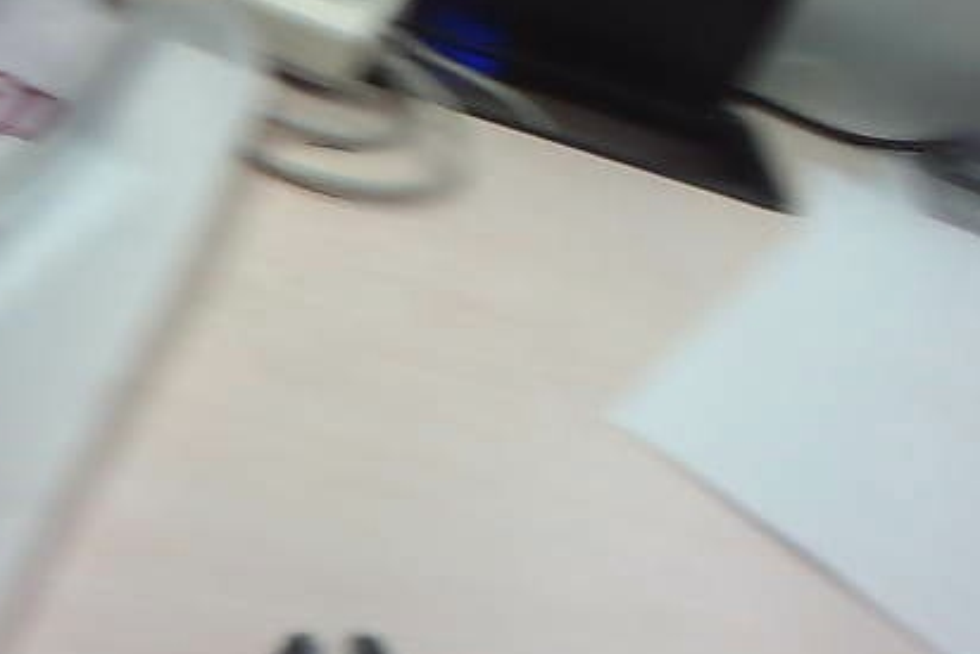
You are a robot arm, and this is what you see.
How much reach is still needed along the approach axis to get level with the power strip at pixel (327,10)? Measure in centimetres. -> 39.1 centimetres
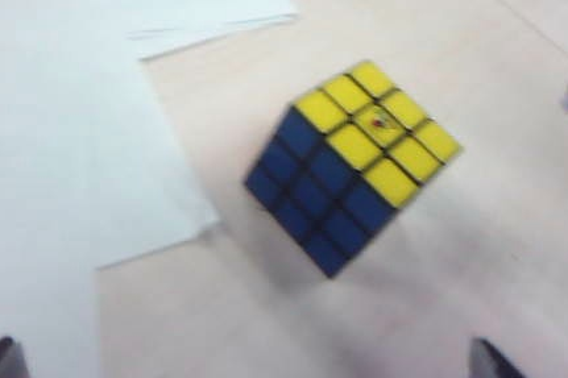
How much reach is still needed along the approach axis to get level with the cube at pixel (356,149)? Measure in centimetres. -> 12.5 centimetres
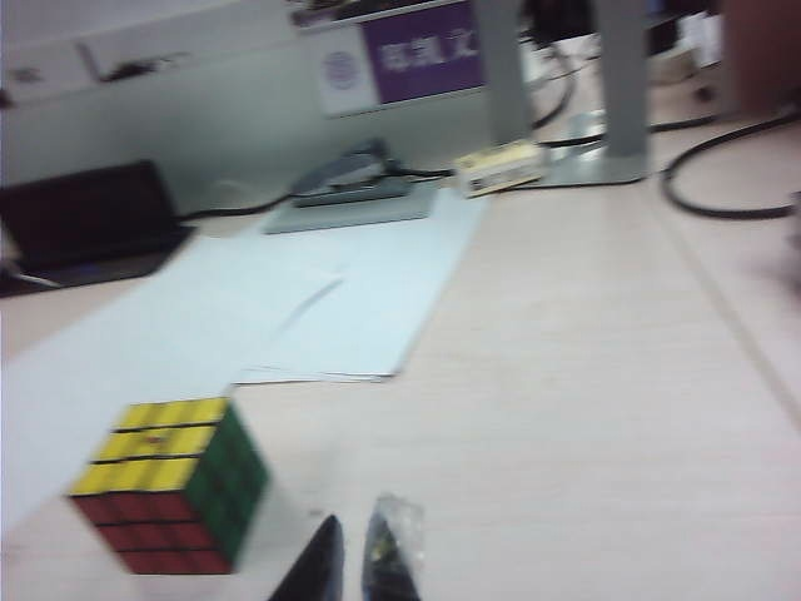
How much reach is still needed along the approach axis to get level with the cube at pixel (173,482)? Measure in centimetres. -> 9.8 centimetres
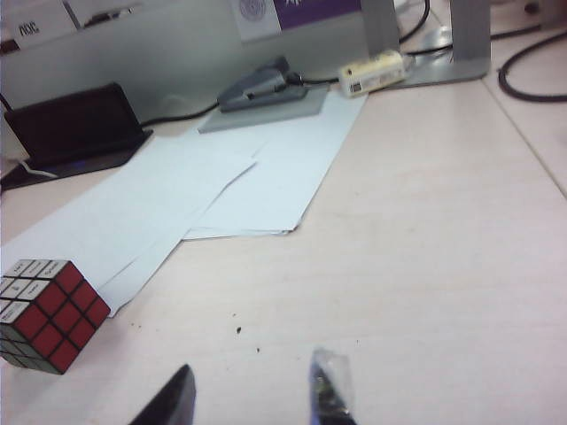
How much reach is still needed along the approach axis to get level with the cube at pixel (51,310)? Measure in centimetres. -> 13.5 centimetres
